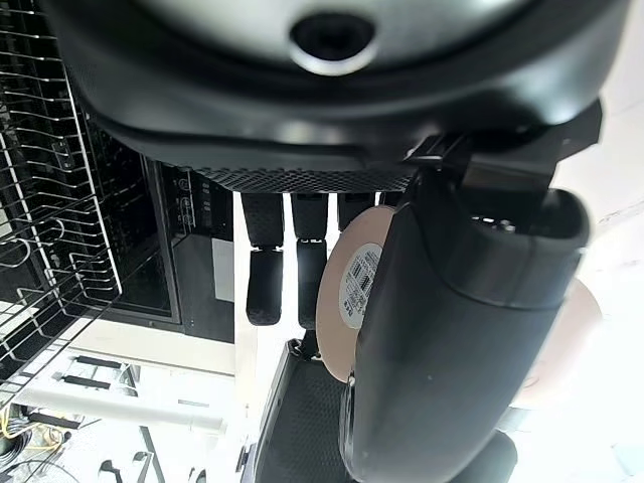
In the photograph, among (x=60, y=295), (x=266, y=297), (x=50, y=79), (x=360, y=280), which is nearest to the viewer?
(x=360, y=280)

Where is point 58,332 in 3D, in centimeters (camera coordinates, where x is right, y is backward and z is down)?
(-41.2, -44.9, 11.5)

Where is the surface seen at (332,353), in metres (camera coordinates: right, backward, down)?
(-0.002, -0.113, 0.037)

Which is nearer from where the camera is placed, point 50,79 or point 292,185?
point 292,185

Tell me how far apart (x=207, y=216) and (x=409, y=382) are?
18.14 inches

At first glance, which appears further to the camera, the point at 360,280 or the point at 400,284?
the point at 360,280

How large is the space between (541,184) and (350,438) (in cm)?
7.7

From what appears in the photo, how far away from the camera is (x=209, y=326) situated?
596mm

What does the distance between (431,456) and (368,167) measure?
0.230 feet

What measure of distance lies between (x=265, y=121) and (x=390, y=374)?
0.057 metres

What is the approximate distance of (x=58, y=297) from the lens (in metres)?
0.480

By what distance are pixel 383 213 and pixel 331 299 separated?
0.039m

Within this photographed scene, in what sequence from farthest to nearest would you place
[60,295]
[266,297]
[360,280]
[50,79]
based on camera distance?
[60,295], [50,79], [266,297], [360,280]

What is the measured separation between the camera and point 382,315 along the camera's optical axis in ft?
0.220

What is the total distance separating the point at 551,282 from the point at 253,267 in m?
0.128

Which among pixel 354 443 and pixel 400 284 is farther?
pixel 354 443

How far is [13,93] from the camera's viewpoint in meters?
0.378

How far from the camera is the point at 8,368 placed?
0.377 m

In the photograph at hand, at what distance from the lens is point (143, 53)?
1.71 inches

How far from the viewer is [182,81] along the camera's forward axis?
4.5cm

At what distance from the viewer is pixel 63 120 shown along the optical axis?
0.402 meters

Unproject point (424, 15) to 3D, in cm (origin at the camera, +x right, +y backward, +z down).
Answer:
(1.2, -4.0, -3.2)

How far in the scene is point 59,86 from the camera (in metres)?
0.381
